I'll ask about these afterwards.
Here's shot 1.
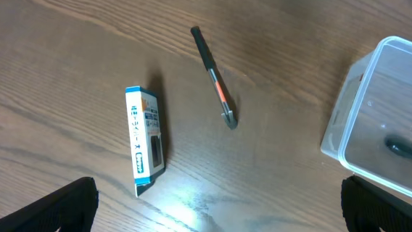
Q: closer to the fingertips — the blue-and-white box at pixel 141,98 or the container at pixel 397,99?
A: the blue-and-white box
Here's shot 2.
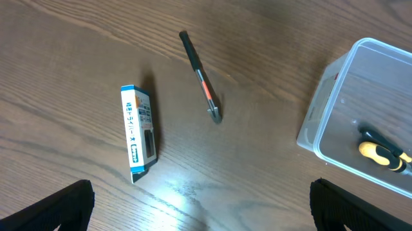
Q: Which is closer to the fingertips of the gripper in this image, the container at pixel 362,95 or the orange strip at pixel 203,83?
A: the orange strip
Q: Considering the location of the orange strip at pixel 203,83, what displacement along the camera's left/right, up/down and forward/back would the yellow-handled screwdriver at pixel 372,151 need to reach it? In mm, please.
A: 284 millimeters to the left, 118 millimeters up, 32 millimeters forward
